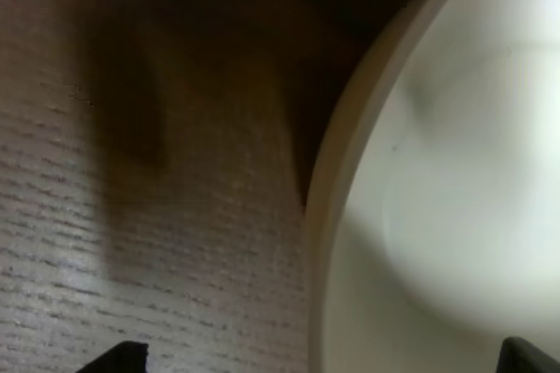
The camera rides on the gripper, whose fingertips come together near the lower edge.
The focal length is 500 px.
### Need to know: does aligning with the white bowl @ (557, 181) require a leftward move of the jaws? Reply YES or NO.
NO

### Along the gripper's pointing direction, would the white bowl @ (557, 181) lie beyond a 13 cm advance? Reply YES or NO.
NO

